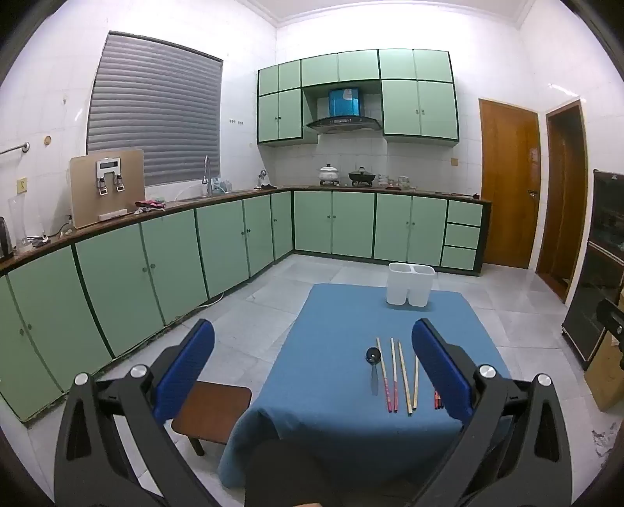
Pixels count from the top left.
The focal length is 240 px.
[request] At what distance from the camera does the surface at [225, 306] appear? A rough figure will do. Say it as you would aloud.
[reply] One hundred seventy centimetres.
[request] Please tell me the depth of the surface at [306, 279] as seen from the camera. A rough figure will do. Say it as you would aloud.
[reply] Two hundred fifteen centimetres.
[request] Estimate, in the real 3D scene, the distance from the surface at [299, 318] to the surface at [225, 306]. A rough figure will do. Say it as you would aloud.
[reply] One hundred twenty centimetres.
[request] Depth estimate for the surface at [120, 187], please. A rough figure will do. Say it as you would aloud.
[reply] One hundred eight centimetres.
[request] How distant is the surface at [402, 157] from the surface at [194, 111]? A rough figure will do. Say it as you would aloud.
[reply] Two hundred thirty-one centimetres.
